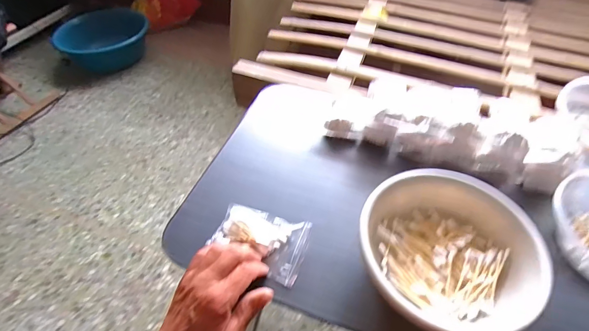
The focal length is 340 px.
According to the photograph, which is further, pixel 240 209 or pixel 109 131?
pixel 109 131

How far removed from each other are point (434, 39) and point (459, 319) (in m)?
0.72

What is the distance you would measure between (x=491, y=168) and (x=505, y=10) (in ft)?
2.34

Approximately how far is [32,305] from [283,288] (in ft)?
2.67

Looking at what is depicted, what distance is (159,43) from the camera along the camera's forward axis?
5.460 ft

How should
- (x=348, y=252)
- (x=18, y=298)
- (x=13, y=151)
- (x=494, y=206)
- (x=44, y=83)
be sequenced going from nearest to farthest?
(x=494, y=206), (x=348, y=252), (x=18, y=298), (x=13, y=151), (x=44, y=83)

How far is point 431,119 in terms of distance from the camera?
1.593 ft

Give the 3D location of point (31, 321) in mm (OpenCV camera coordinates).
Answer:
(-640, 378, 826)

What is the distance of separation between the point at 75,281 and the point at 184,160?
0.48 meters

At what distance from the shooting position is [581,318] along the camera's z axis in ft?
1.28

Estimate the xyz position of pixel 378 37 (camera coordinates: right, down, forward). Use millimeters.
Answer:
(209, -318, 847)

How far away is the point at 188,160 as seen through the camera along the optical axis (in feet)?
3.94

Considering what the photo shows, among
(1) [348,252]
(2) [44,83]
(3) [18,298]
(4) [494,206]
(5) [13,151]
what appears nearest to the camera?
(4) [494,206]

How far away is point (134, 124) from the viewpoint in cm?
129.8

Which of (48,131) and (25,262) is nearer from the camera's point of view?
(25,262)

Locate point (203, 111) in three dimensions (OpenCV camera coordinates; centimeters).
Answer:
(-35.5, -21.0, 133.2)

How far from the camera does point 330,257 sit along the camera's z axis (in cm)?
43.6

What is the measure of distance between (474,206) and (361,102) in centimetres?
22.9

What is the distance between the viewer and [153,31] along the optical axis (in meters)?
1.69

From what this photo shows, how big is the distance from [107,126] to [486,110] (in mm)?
1267

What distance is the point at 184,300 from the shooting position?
34.9cm

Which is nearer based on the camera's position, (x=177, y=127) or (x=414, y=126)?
(x=414, y=126)

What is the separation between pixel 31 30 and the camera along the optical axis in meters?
1.41
